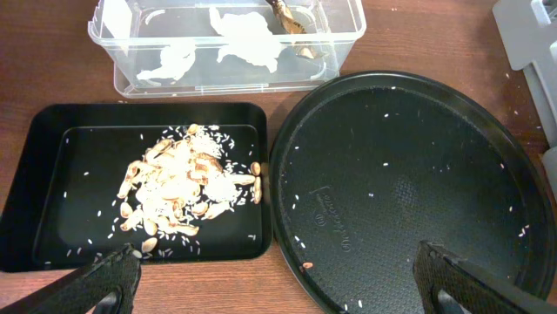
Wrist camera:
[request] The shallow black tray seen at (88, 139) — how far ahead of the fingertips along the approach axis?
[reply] 259 millimeters
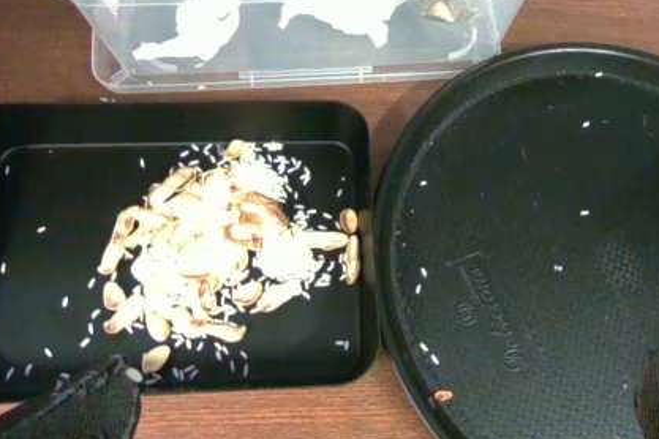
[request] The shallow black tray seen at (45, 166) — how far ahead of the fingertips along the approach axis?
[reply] 259 millimeters
